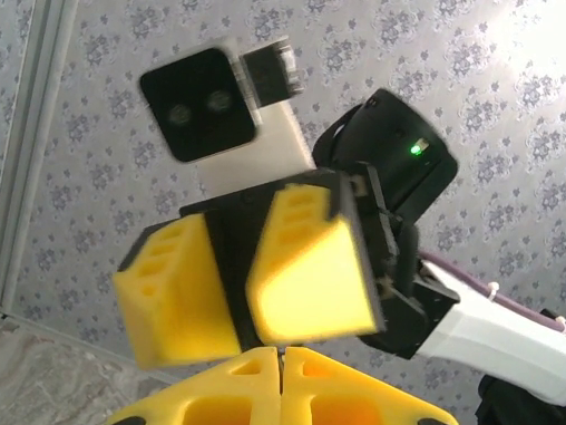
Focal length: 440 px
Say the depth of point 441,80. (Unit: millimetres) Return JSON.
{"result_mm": 653}
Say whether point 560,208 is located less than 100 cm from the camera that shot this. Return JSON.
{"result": true}
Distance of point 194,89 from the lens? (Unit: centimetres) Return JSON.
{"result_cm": 17.8}
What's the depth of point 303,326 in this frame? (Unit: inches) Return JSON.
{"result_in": 4.5}
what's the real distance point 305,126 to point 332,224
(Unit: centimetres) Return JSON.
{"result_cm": 58.0}
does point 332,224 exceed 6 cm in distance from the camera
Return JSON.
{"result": true}
